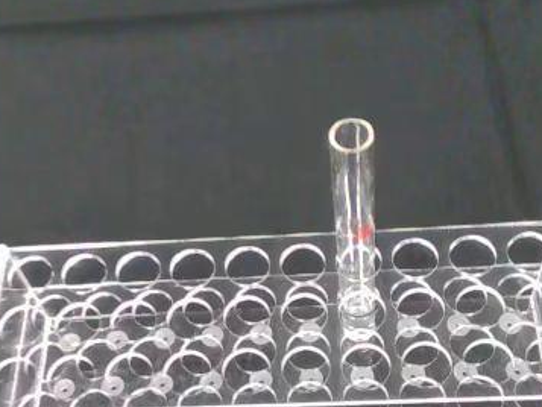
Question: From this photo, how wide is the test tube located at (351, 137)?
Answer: 1.5 cm

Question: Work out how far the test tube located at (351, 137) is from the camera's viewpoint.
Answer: 33.7 cm

